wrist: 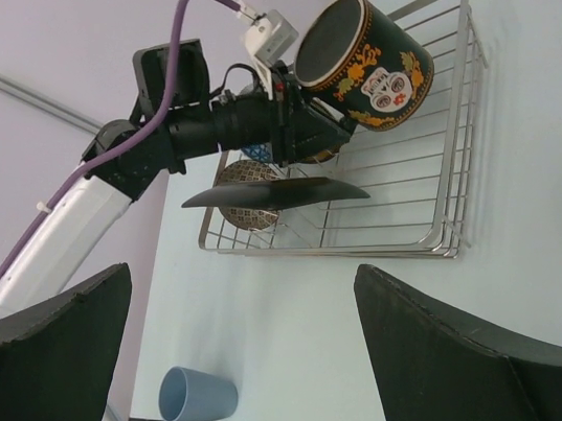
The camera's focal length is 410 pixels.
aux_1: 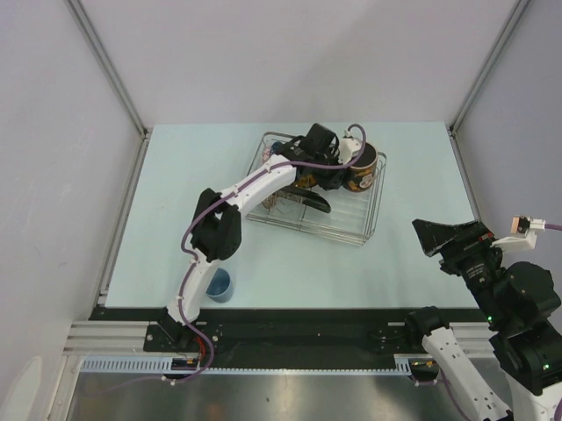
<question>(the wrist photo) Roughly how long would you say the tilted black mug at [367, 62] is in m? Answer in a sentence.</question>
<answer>It comes to about 0.141 m.</answer>
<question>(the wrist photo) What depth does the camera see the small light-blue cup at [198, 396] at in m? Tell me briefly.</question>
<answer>Estimated at 0.579 m.</answer>
